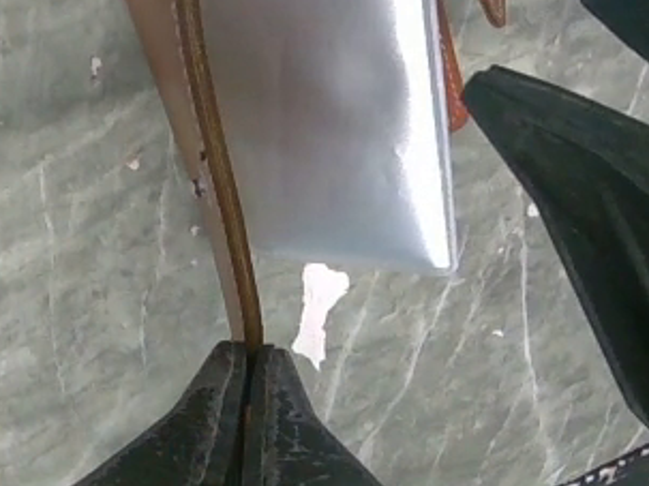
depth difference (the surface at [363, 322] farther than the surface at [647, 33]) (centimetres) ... 7.9
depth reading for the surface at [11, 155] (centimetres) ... 19.1
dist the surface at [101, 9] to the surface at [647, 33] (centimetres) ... 11.9
